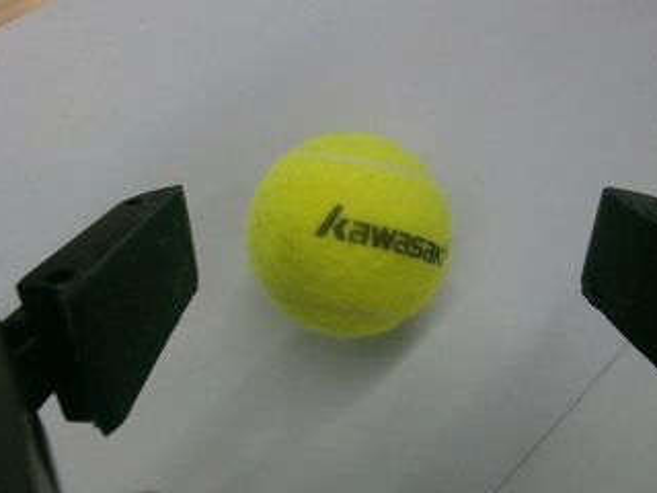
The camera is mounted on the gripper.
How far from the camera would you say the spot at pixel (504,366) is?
16.1 cm
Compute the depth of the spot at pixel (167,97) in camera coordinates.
20.6 cm
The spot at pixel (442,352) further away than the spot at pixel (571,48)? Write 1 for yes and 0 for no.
0
